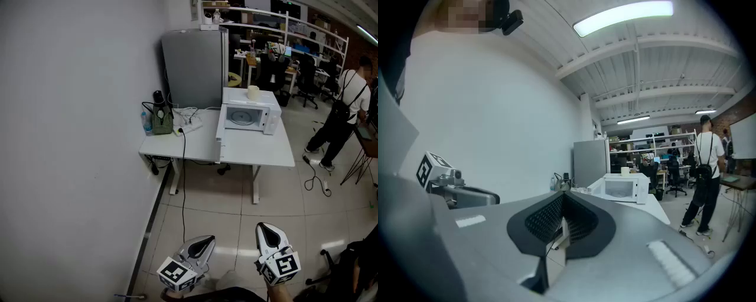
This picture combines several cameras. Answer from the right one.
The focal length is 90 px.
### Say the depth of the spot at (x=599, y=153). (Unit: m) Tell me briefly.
It's about 1.27 m away.

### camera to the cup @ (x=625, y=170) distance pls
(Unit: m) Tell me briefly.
It's about 0.82 m away.

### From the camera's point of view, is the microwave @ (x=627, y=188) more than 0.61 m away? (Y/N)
Y

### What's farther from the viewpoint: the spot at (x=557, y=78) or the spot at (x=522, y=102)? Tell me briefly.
I think the spot at (x=557, y=78).

